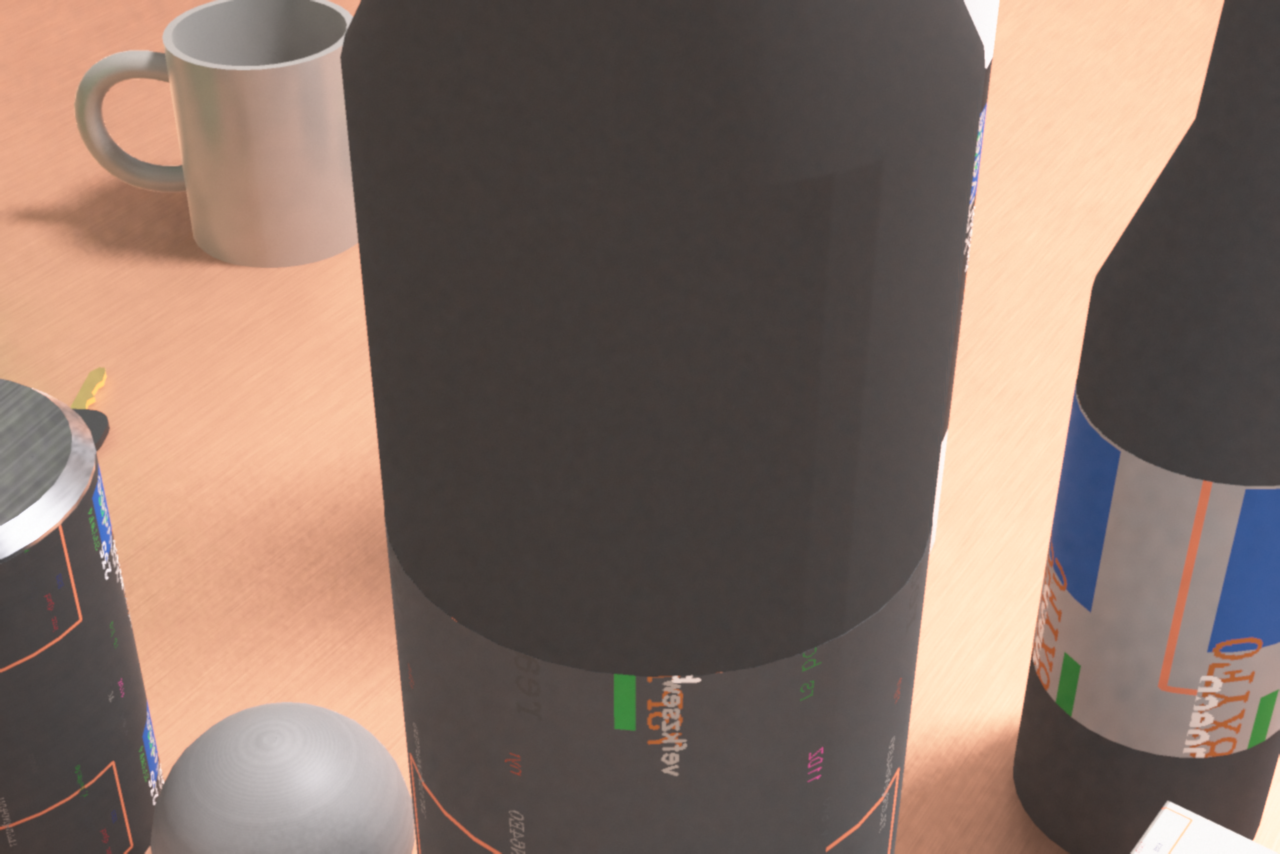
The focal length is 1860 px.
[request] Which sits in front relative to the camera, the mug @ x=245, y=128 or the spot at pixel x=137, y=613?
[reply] the spot at pixel x=137, y=613
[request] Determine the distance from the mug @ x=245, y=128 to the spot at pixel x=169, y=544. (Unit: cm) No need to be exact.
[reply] 17 cm
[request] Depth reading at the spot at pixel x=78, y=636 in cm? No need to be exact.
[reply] 39 cm
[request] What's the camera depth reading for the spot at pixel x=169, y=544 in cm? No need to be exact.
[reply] 54 cm
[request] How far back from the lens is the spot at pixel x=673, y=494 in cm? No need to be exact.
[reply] 25 cm
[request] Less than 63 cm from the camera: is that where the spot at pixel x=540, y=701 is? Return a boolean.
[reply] true
